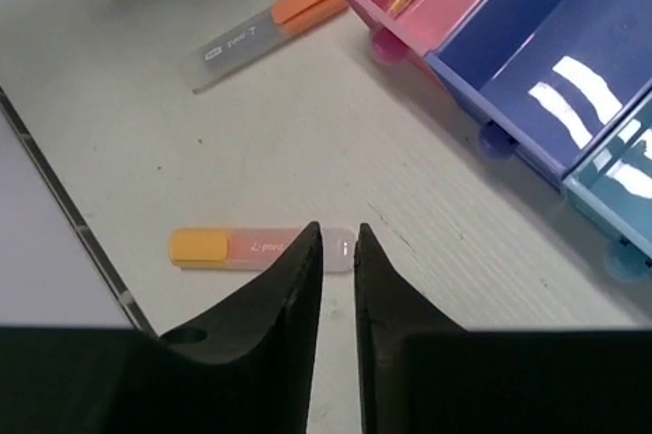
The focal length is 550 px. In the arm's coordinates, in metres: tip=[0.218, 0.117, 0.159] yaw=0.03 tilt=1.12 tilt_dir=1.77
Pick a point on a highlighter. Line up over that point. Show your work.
Highlighter: pixel (249, 249)
Where the gripper would land: (446, 262)
Offset right in the image: about -0.110 m
Offset up in the image: about 0.008 m
Image right, in the arm's axes = (cos(yaw), sin(yaw)) = (cos(0.03), sin(0.03)) = (1.000, 0.030)
Image up, in the arm's axes = (-sin(yaw), cos(yaw)) = (-0.030, 1.000)
Move = offset right * image right + offset up * image up = -0.110 * (1.000, 0.030) + 0.008 * (-0.030, 1.000) = (-0.110, 0.005) m
New position = tip + move = (0.218, 0.117) + (-0.110, 0.005) = (0.108, 0.122) m
Distance to move = sqrt((-0.110)^2 + 0.005^2) = 0.110 m
Already lined up (within 0.02 m)? 0.110 >= 0.02, so no
